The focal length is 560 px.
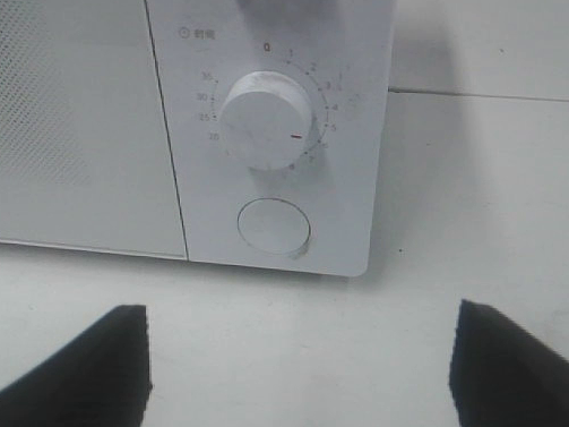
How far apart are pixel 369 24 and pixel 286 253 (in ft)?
0.399

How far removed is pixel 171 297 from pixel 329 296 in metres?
0.084

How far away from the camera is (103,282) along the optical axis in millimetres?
311

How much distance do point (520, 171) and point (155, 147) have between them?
26.8 centimetres

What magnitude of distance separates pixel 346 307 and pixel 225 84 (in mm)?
133

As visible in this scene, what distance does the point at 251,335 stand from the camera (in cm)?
28.1

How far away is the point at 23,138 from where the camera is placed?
27.0 centimetres

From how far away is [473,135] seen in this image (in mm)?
441

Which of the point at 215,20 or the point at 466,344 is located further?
the point at 215,20

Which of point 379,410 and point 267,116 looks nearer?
point 267,116

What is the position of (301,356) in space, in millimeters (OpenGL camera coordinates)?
(8, -68, -271)

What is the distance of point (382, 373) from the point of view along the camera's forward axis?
0.863 feet

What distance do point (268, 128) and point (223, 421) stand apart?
0.126 m

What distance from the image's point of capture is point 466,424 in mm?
114

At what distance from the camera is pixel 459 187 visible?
38.3 cm

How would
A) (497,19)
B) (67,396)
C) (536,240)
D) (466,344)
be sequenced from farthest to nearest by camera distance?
(497,19) → (536,240) → (466,344) → (67,396)

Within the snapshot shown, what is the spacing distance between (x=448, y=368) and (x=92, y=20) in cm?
21.7

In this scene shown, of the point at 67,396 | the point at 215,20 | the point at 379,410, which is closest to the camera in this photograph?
the point at 67,396

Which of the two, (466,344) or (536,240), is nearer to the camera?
(466,344)

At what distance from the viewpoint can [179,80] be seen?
0.235 metres

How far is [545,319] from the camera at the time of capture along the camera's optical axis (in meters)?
0.289

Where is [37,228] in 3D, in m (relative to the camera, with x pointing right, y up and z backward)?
(-0.131, -0.008, -0.306)

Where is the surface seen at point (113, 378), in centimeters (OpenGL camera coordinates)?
(-2.9, -2.9, -10.0)
